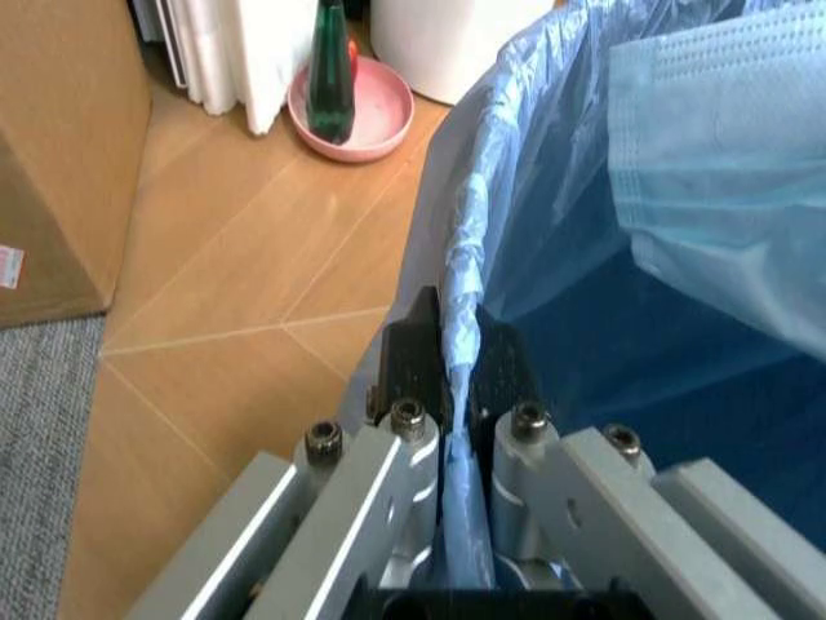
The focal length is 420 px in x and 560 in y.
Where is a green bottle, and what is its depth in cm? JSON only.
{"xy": [331, 109], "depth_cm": 64.5}
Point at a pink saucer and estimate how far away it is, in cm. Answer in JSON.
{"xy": [382, 93], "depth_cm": 75.9}
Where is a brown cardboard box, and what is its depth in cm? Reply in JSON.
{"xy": [72, 78], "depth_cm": 43.9}
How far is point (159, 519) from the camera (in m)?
0.406
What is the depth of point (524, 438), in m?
0.088
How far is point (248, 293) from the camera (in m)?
0.536
